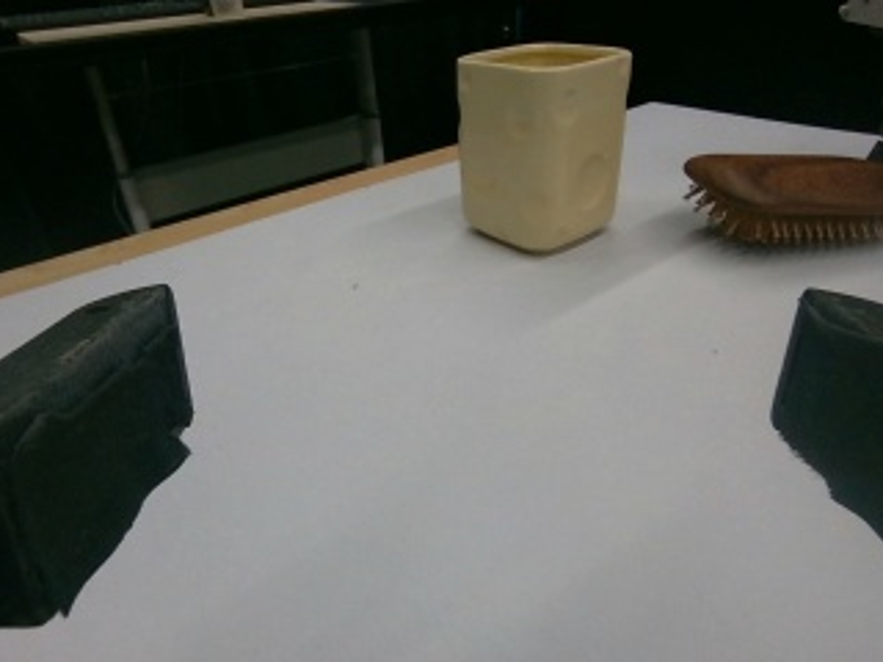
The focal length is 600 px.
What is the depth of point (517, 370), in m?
0.28
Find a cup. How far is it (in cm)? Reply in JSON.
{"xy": [542, 89], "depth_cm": 31.6}
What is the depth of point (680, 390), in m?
0.26
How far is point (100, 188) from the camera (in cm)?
154.3
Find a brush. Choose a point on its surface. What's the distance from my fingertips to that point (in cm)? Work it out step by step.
Where the fingertips would meet: at (492, 341), depth: about 11.2 cm
Brush: at (776, 199), depth: about 34.5 cm
Ahead = object depth - fingertip depth = 34.5 - 11.2 = 23.3 cm
Right of the fingertips: about 18.6 cm
Down from the fingertips: about -7.8 cm
Straight-line distance = sqrt(ahead^2 + right^2 + down^2) = sqrt(23.3^2 + 18.6^2 + (-7.8)^2) = 30.8 cm
